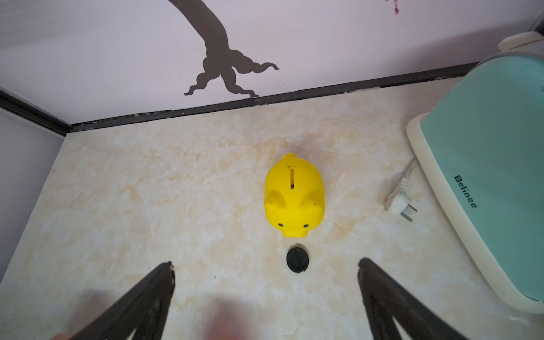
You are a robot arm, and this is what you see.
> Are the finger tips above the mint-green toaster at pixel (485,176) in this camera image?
No
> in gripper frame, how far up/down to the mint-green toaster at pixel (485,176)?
2.9 centimetres down
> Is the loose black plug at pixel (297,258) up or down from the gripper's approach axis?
Down
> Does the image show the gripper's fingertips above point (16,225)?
No
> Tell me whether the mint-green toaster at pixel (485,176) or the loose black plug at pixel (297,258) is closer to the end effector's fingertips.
The loose black plug
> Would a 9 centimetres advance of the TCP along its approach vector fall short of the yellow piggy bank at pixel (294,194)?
Yes
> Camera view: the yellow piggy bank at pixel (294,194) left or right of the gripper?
Right
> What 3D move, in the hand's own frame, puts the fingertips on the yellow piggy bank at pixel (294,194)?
4.0 centimetres right, 6.8 centimetres down, 16.0 centimetres forward
